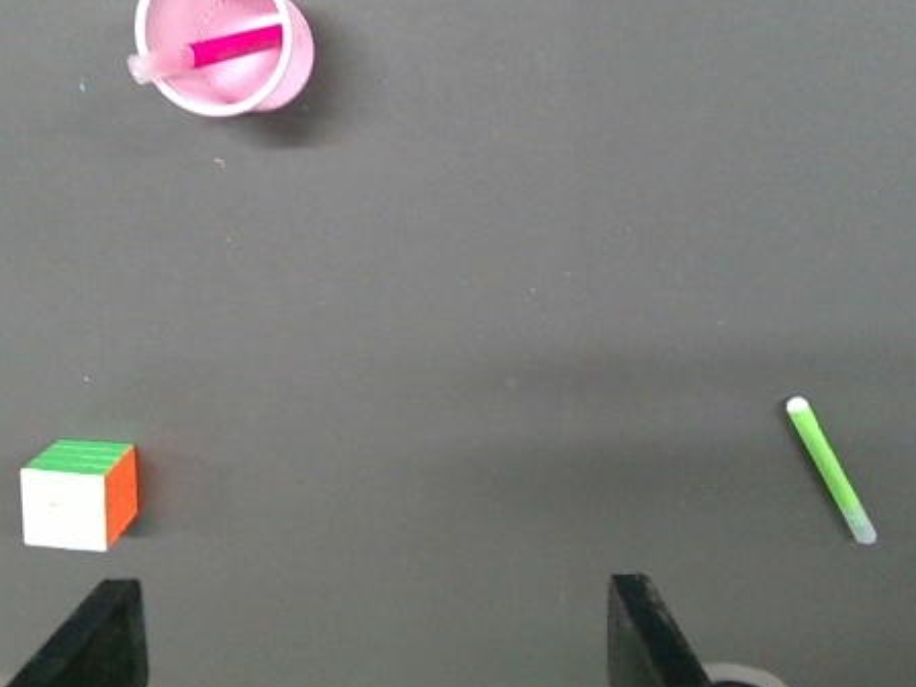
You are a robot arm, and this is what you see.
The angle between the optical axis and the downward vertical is 15 deg.
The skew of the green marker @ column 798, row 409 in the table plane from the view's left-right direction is 59 deg.
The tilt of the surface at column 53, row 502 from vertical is 89 deg.
